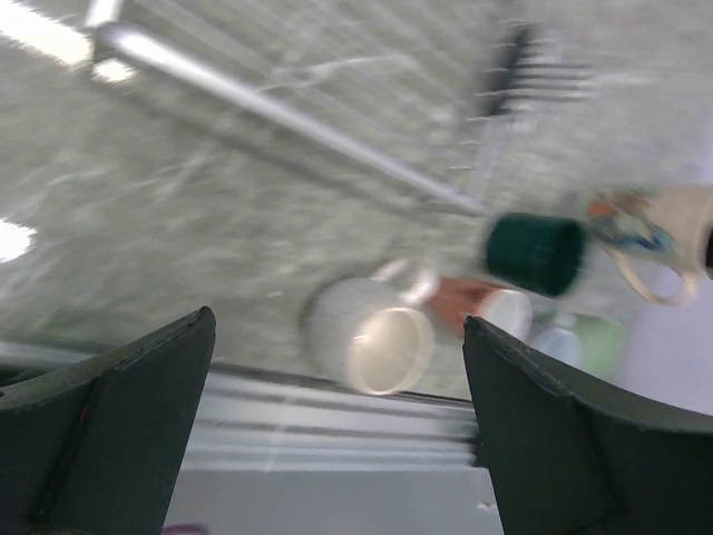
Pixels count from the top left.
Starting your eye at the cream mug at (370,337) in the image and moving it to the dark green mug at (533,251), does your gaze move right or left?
right
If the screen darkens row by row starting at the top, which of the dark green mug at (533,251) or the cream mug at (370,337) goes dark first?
the dark green mug
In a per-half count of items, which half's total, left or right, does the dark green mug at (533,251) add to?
right
